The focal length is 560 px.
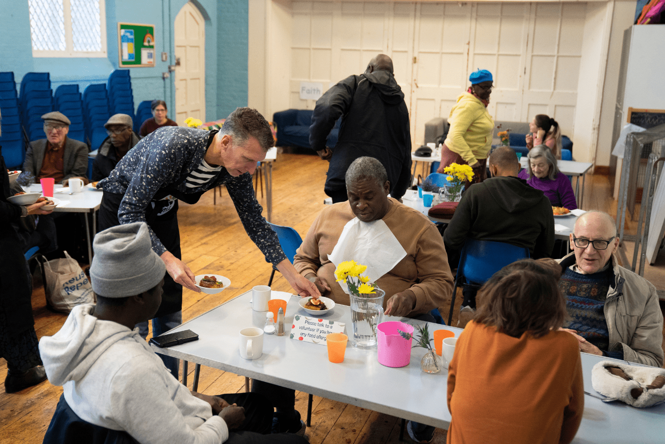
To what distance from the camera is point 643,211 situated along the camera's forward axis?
12.8 feet

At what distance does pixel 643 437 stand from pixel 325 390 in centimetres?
87

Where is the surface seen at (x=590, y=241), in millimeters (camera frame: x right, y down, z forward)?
(1048, 78, 2277)

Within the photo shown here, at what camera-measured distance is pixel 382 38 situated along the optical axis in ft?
34.3

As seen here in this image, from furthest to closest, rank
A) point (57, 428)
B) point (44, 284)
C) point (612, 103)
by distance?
point (612, 103)
point (44, 284)
point (57, 428)

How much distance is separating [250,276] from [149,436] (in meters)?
3.41

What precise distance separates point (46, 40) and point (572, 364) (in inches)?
283

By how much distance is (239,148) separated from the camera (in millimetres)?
2078

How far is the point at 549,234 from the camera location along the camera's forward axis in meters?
3.28

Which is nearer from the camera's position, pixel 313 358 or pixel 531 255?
pixel 313 358

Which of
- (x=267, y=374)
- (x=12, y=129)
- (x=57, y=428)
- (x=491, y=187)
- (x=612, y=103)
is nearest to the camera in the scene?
(x=57, y=428)

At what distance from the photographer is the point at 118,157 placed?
4.74m

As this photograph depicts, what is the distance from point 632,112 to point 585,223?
5.81 m

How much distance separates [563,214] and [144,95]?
6.48 m

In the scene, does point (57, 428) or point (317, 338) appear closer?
point (57, 428)

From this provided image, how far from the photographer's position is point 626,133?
241 inches

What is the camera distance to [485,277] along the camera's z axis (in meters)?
3.29

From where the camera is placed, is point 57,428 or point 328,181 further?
point 328,181

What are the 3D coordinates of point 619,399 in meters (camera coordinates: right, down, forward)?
(0.85, 0.52, 1.66)

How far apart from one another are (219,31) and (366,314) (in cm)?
960

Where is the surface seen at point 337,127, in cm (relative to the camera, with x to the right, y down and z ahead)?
(8, -170, 1007)

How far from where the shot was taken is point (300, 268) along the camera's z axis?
263 centimetres

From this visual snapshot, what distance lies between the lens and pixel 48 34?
6785 mm
